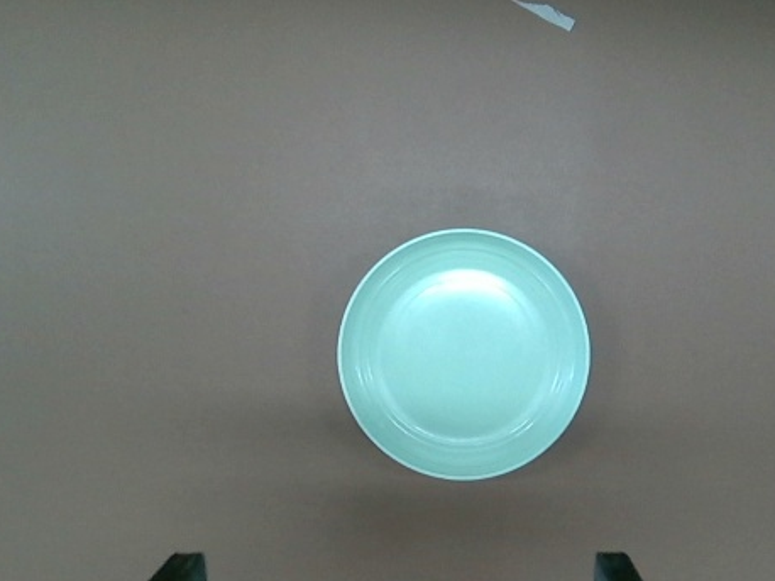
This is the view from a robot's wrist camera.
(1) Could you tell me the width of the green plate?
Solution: roughly 19.7 centimetres
